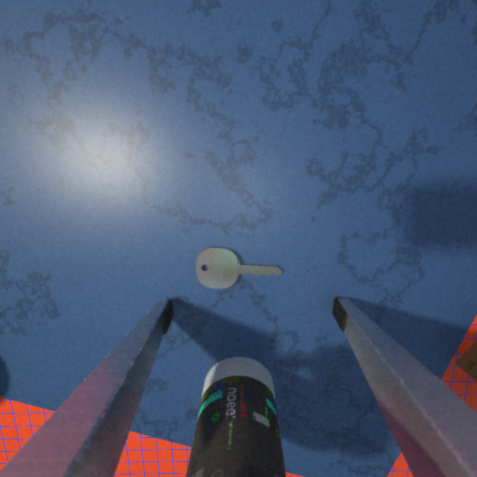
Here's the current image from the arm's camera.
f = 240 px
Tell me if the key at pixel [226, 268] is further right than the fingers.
Nope.
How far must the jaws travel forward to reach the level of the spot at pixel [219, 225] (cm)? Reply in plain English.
The forward distance from the fingertips along the gripper's axis to the spot at pixel [219, 225] is 1.1cm.
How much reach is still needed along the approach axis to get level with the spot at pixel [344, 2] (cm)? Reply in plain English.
Counting only the direction the gripper points, the spot at pixel [344, 2] is ahead of the jaw tips by 2.8cm.
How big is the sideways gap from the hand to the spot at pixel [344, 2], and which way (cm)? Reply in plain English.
Relative to the jaws, the side-to-side position of the spot at pixel [344, 2] is 4.5cm to the right.
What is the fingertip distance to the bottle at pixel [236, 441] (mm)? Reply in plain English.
The bottle at pixel [236, 441] sits 61mm from the gripper's fingertips.
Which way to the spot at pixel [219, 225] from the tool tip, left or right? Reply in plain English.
The side of the gripper that the spot at pixel [219, 225] is on is the left.
